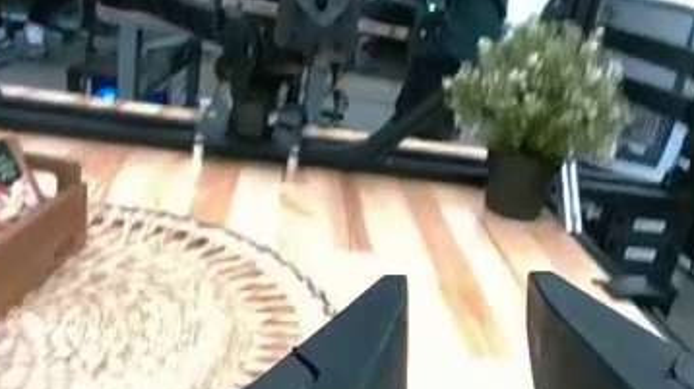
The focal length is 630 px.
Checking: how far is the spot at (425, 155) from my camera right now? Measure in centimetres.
81.5

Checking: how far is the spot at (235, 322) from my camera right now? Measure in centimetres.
42.9

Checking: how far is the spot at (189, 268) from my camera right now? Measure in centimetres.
48.6

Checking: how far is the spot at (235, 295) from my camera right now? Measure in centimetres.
46.0

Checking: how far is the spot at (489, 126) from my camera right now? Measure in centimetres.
64.1

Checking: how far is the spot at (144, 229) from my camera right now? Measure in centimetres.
53.4

